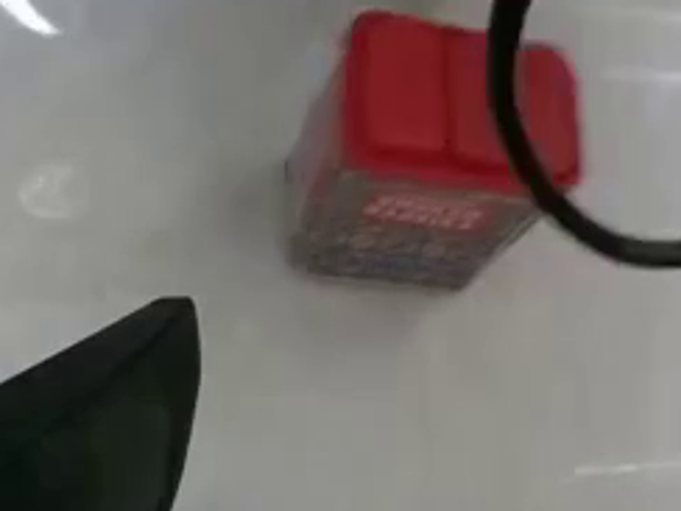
**Question:** delta depth pixel (570, 297) vs the red tin located at (420, 146), in centimeters?
**Answer:** 8.9 centimeters

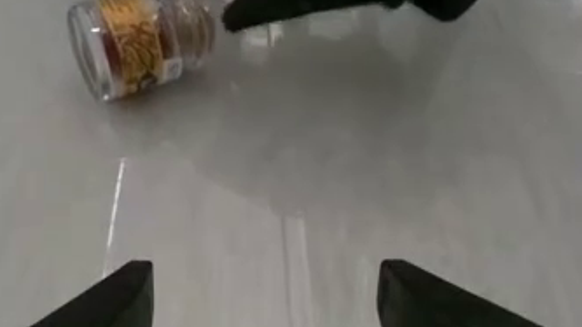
**Question:** delta depth pixel (21, 16) vs pixel (2, 214), in centimeters?
**Answer:** 7.9 centimeters

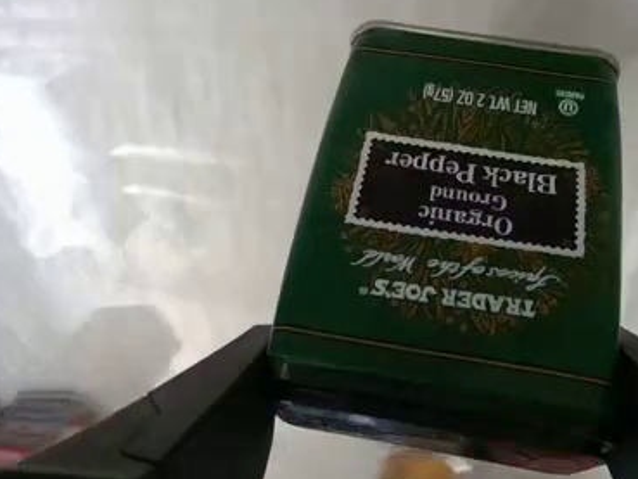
**Question:** delta depth pixel (357, 44) vs pixel (497, 386), in centimeters?
**Answer:** 3.0 centimeters

